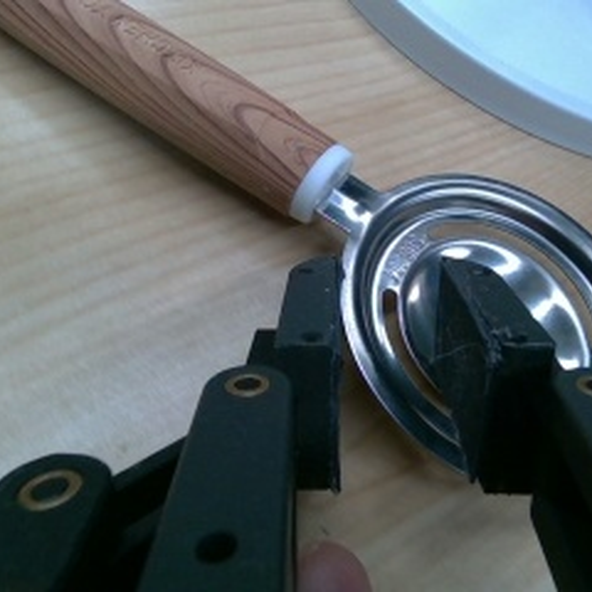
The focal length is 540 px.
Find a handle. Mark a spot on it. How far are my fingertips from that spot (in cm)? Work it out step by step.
Where the fingertips would meet: pixel (383, 305), depth ≈ 11.2 cm
Handle: pixel (102, 43), depth ≈ 11.1 cm
Ahead = object depth - fingertip depth = 11.1 - 11.2 = -0.1 cm
Right of the fingertips ≈ -5.9 cm
Down from the fingertips ≈ -5.5 cm
Distance = √(ahead² + right² + down²) = √((-0.1)² + (-5.9)² + (-5.5)²) = 8.1 cm
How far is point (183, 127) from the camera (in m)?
0.11
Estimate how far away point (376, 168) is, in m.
0.14
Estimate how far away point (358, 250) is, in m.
0.10
